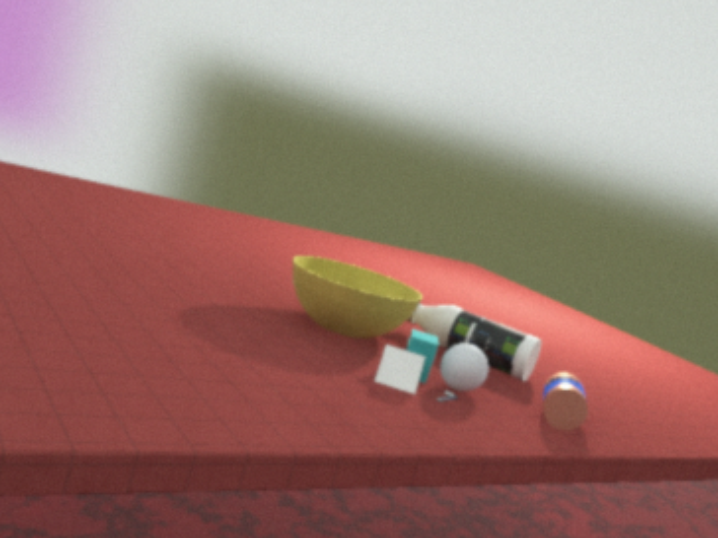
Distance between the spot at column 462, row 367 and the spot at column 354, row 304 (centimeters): 15.0
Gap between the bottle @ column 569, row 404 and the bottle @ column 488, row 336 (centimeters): 4.9
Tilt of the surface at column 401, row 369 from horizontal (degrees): 35
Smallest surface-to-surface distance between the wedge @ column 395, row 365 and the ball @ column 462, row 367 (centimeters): 2.6
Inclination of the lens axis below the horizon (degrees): 9
